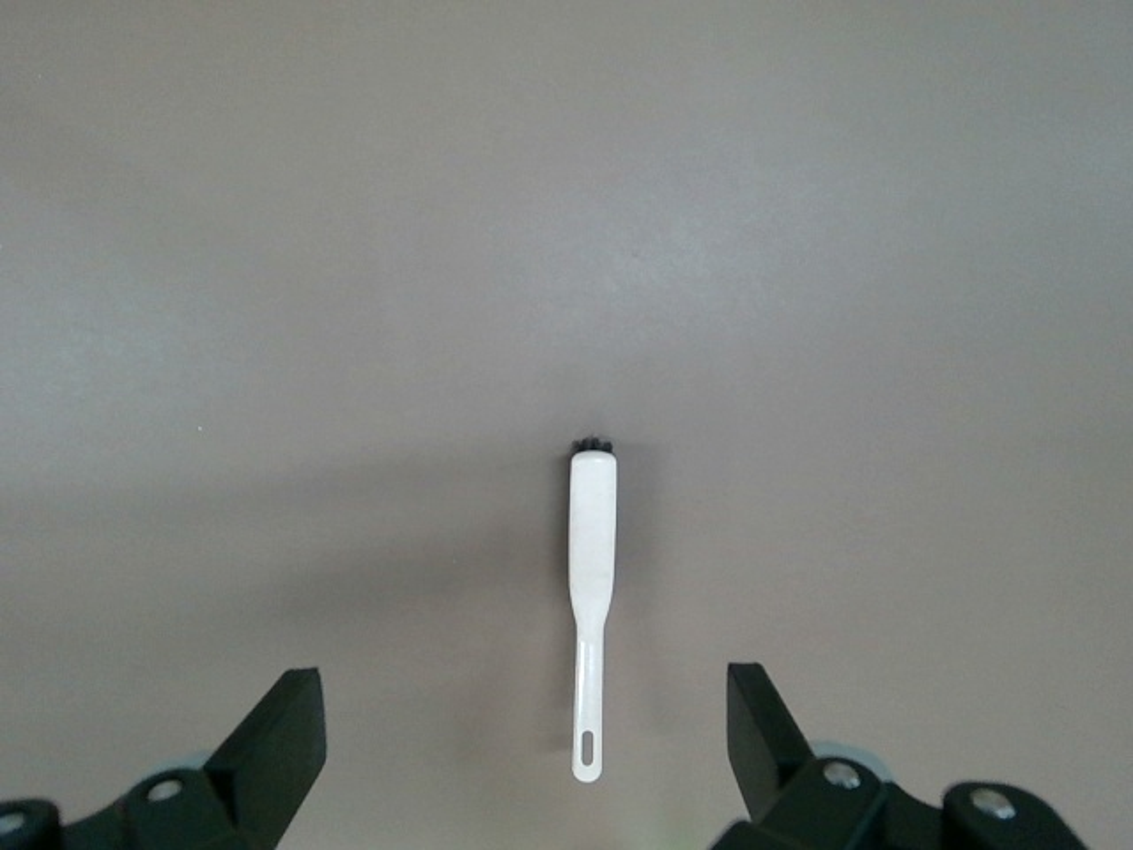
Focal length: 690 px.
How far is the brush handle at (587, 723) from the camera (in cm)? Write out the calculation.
Physical span ≈ 13.2 cm
Edges: (586, 781), (589, 636)
Span in the image = √((589 - 586)² + (781 - 636)²) = 145 px
Distance = focal length · physical span / span in the image = 690 · 13.2 / 145 = 62.8 cm
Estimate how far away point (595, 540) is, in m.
0.59
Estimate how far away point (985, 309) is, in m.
0.61
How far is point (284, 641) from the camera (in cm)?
65.6
